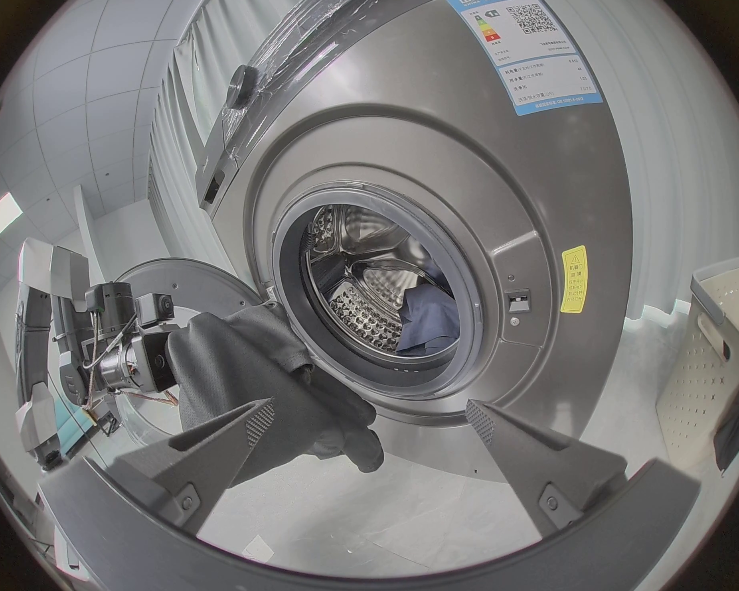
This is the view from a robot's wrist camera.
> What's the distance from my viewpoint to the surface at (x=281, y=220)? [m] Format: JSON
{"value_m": 0.254}
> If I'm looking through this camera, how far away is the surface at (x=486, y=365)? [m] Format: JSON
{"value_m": 0.204}
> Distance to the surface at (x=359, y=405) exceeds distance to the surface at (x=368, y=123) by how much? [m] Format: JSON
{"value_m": 0.050}
